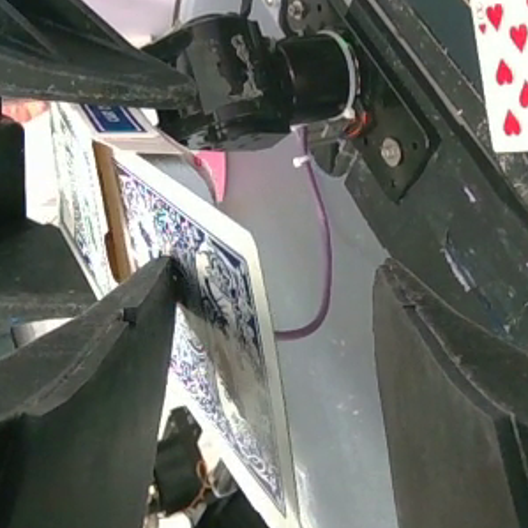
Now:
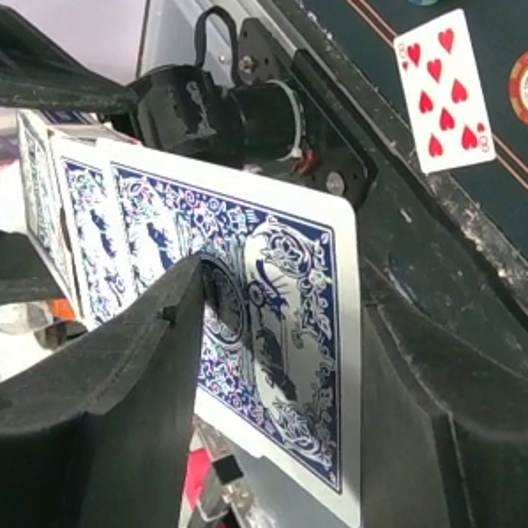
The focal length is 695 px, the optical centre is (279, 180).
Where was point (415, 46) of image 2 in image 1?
[497, 7]
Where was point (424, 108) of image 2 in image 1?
[502, 79]
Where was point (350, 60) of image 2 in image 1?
[415, 14]
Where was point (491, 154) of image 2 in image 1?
out of view
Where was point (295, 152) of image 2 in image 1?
[348, 113]
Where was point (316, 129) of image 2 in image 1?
[372, 88]
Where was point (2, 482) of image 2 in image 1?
on the gripper
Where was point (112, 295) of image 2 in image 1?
hidden
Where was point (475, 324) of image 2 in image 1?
out of view
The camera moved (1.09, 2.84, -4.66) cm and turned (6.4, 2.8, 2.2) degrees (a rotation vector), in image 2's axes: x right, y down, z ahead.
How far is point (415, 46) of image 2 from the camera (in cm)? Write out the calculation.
Match in image 1: (497, 7)
Lens distortion: small
Without the rotation = (497, 7) rotated by (-6.4, -2.8, -2.2) degrees = (451, 82)
Disparity in x = 451 − 415 = 36 px
Pixels from centre = 451 − 279 = 172 px
Depth = (focal length × move right − pixels from centre × move ahead) ÷ disparity = (695 × 1.09 − 172 × (-4.66)) ÷ 36 = (757.55 − (-801.52)) ÷ 36 = 1559.07 ÷ 36 = 43.3 cm
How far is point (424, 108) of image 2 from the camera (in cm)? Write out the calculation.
Match in image 1: (502, 79)
Lens distortion: small
Without the rotation = (502, 79) rotated by (-6.4, -2.8, -2.2) degrees = (461, 151)
Disparity in y = 151 − 108 = 43 px
Pixels from centre = 151 − 180 = -29 px
Depth = (focal length × move down − pixels from centre × move ahead) ÷ disparity = (695 × 2.84 − (-29) × (-4.66)) ÷ 43 = (1973.8 − 135.14) ÷ 43 = 1838.66 ÷ 43 = 42.8 cm
